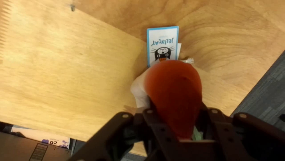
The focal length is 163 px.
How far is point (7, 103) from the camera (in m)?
0.176
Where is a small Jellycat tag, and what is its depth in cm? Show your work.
Pixel: (163, 40)
Edges: (147, 47), (178, 46)
Size in the image = √((178 - 147)² + (47 - 46)²) = 31 px
Actual size ≈ 3.2 cm
Depth = focal length × actual size / size in the image = 163 × 3.2 / 31 = 16.8 cm
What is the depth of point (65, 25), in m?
0.148
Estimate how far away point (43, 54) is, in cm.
15.7
